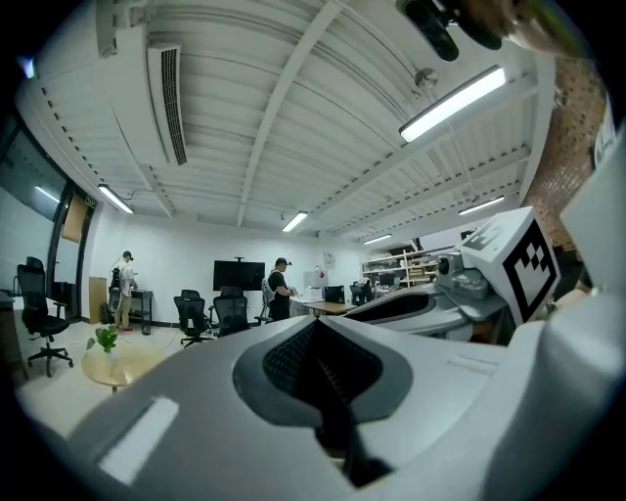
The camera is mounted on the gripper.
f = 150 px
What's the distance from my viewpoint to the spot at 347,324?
The spot at 347,324 sits about 3.3 inches away.

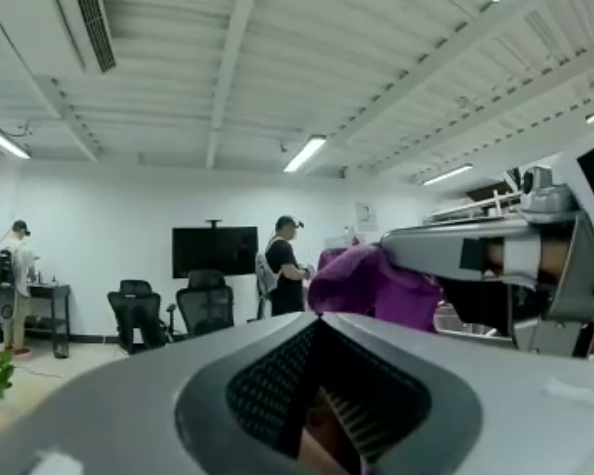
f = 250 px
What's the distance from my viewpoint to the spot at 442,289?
The spot at 442,289 sits about 7.4 inches away.

